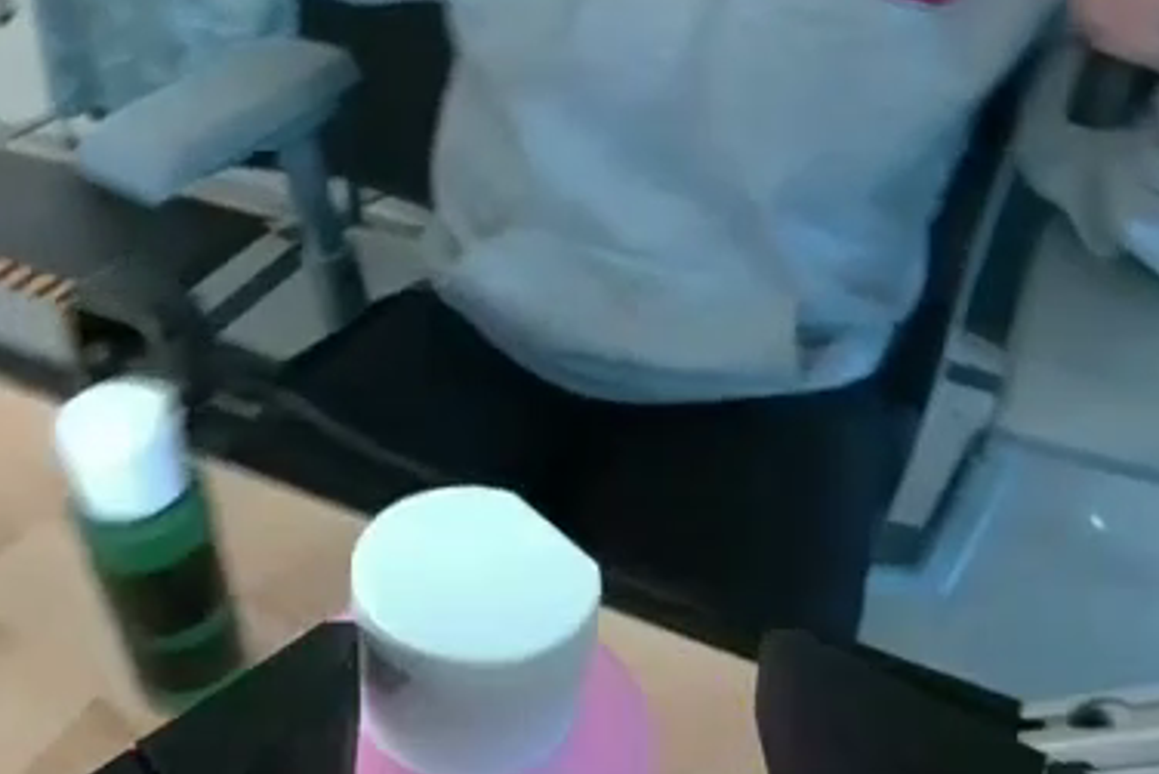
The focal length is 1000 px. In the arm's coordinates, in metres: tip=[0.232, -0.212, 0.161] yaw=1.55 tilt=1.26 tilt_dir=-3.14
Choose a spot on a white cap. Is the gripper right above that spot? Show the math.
White cap: pixel (476, 596)
Spot straight below the gripper: (573, 690)
Error right in the image ≈ -0.010 m
Error up in the image ≈ 0.008 m
Image right, in the arm's axes = (cos(yaw), sin(yaw)) = (cos(1.55), sin(1.55)) = (0.021, 1.000)
Image up, in the arm's axes = (-sin(yaw), cos(yaw)) = (-1.000, 0.021)
Move = error right × image right + error up × image up = -0.010 × (0.021, 1.000) + 0.008 × (-1.000, 0.021) = (-0.008, -0.010) m
Goal = tip + move = (0.232, -0.212) + (-0.008, -0.010) = (0.224, -0.222) m
Length of the move = √((-0.008)² + (-0.010)²) = 0.013 m
Lined up (within 0.02 m)? 0.013 < 0.02, so yes
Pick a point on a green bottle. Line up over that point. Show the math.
Green bottle: pixel (155, 541)
Spot straight below the gripper: (573, 690)
Error right in the image ≈ -0.094 m
Error up in the image ≈ 0.112 m
Image right, in the arm's axes = (cos(yaw), sin(yaw)) = (cos(1.55), sin(1.55)) = (0.021, 1.000)
Image up, in the arm's axes = (-sin(yaw), cos(yaw)) = (-1.000, 0.021)
Move = error right × image right + error up × image up = -0.094 × (0.021, 1.000) + 0.112 × (-1.000, 0.021) = (-0.114, -0.092) m
Goal = tip + move = (0.232, -0.212) + (-0.114, -0.092) = (0.118, -0.304) m
Length of the move = √((-0.114)² + (-0.092)²) = 0.146 m
Already lined up (within 0.02 m)? 0.146 ≥ 0.02, so no
